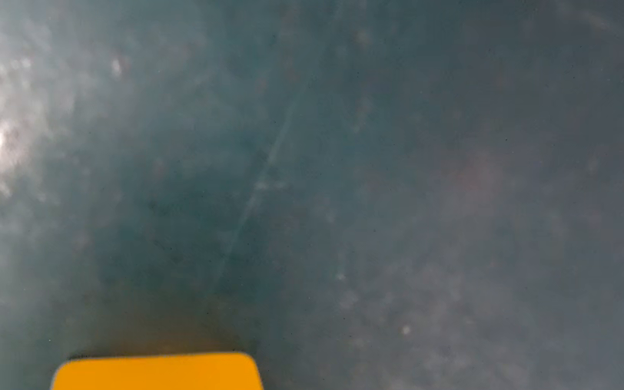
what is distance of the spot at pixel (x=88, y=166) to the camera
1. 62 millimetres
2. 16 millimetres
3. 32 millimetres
1

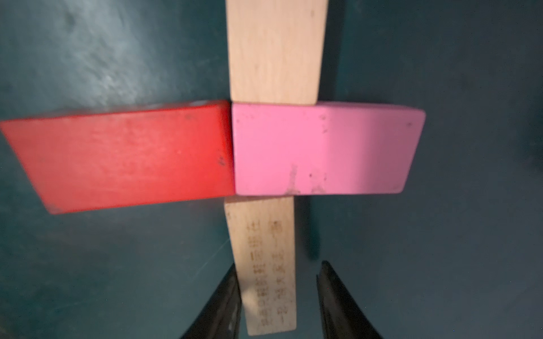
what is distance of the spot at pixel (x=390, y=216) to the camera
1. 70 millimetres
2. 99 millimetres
2

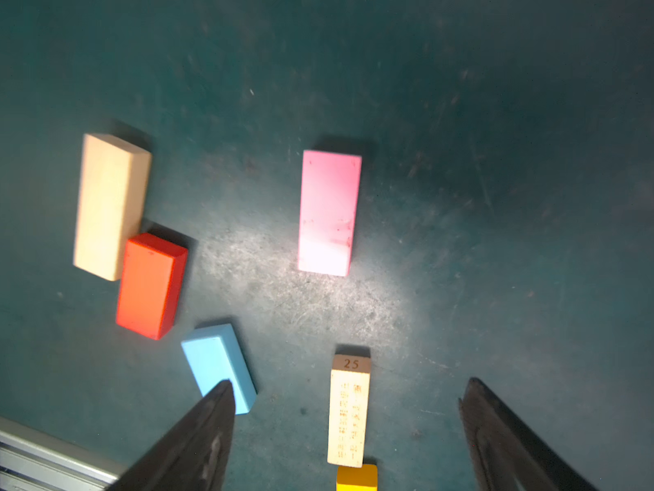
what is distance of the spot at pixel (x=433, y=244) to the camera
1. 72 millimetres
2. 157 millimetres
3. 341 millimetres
2

